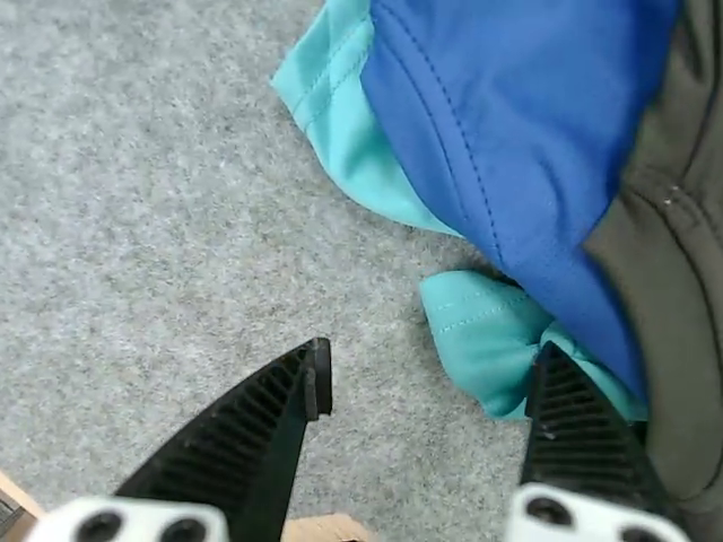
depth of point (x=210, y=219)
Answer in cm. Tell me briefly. Looking through the camera, point (x=210, y=219) is about 17.8 centimeters away.
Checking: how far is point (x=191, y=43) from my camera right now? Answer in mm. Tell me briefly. Measured from the camera, point (x=191, y=43) is 164 millimeters away.
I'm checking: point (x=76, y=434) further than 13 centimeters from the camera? yes
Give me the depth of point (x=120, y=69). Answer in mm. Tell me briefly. From the viewpoint of this photo, point (x=120, y=69) is 166 millimeters away.
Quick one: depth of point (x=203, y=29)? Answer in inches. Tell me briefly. Point (x=203, y=29) has a depth from the camera of 6.4 inches.
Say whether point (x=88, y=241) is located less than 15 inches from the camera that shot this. yes
